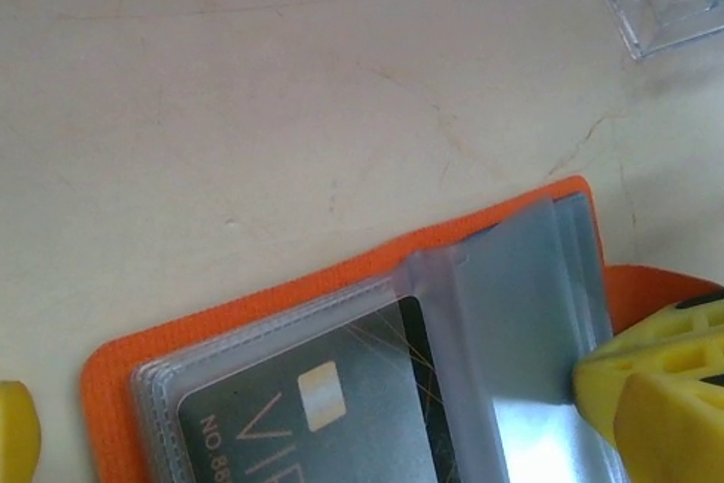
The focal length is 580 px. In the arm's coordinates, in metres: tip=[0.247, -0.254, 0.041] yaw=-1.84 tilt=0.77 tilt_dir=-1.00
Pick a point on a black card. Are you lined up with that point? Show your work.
Black card: at (318, 445)
Going straight down, the gripper lands at: (278, 387)
Offset right in the picture ≈ 0.008 m
Offset up in the picture ≈ -0.011 m
Picture right, in the arm's axes = (cos(yaw), sin(yaw)) = (cos(-1.84), sin(-1.84)) = (-0.266, -0.964)
Picture up, in the arm's axes = (-sin(yaw), cos(yaw)) = (0.964, -0.266)
Move = offset right × picture right + offset up × picture up = 0.008 × (-0.266, -0.964) + (-0.011) × (0.964, -0.266) = (-0.013, -0.005) m
Target = tip + move = (0.247, -0.254) + (-0.013, -0.005) = (0.234, -0.259) m
Distance to move = √((-0.013)² + (-0.005)²) = 0.014 m
Lined up (within 0.02 m)? 0.014 < 0.02, so yes
